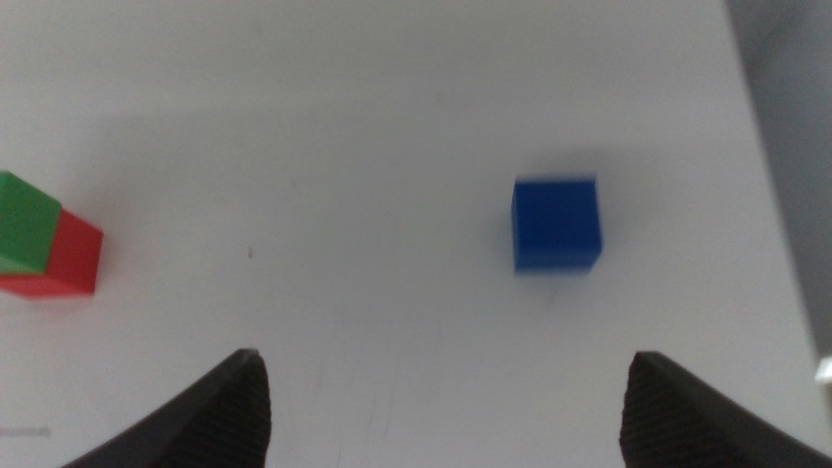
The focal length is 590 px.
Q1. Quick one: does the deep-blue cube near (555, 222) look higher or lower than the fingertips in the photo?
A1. higher

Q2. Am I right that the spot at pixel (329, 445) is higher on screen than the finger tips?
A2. no

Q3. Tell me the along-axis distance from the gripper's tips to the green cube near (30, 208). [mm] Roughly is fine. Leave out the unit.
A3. 243

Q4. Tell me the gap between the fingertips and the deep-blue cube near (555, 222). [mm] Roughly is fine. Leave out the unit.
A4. 261

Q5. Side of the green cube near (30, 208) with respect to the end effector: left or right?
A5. left

